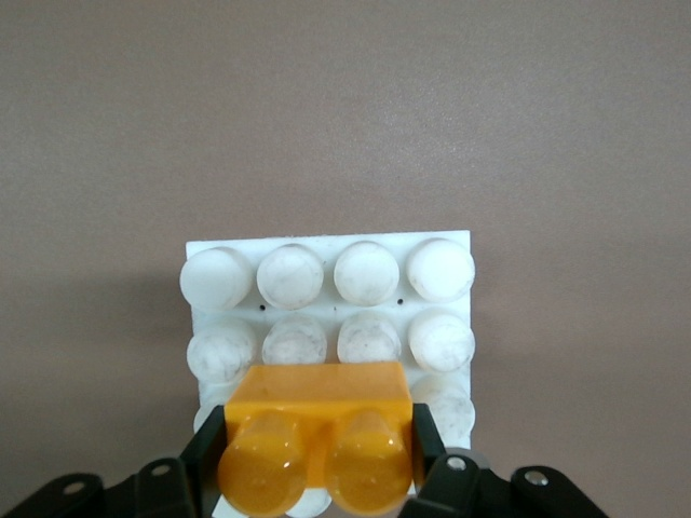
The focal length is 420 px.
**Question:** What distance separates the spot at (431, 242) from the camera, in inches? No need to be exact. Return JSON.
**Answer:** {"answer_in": 7}

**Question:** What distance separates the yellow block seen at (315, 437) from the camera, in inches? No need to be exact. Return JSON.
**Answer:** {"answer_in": 5}

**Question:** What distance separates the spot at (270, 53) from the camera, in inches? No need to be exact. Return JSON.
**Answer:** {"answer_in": 7}

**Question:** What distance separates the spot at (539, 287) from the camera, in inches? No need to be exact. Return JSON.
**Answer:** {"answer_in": 8}

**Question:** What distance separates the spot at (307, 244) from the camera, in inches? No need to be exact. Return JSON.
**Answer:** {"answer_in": 7}

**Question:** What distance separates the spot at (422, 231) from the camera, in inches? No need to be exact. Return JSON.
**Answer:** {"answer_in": 8}

